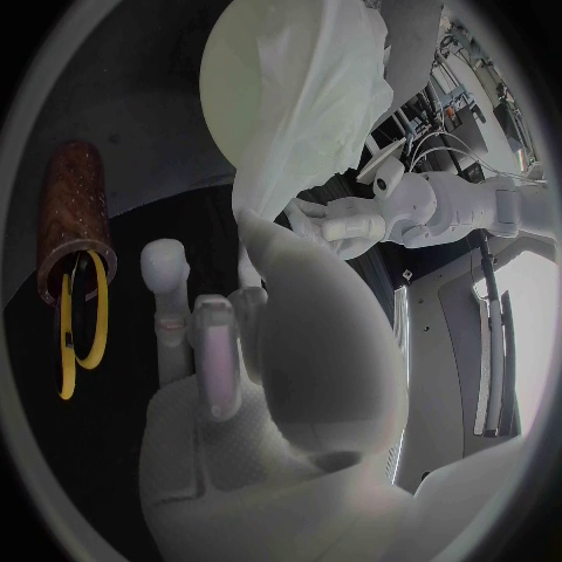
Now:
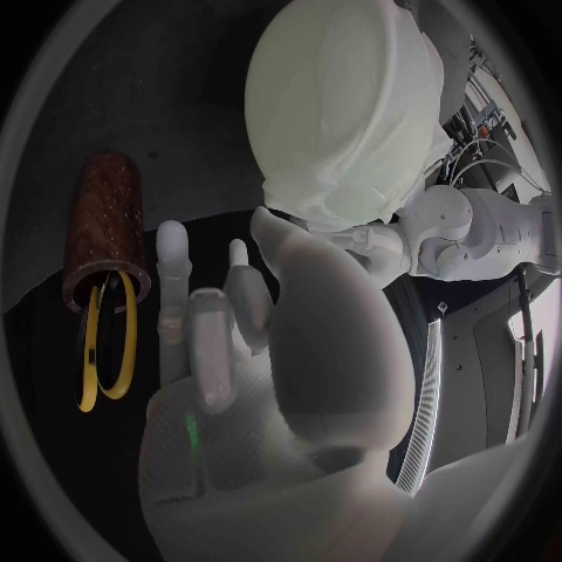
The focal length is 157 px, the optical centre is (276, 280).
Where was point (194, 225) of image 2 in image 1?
[157, 206]
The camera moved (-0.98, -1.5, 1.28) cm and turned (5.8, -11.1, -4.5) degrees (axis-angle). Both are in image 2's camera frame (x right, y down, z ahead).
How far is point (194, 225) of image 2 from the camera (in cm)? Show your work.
Same point in image 1: (157, 206)
Lens distortion: too large to triangulate
Depth by eye ≈ 23.3 cm
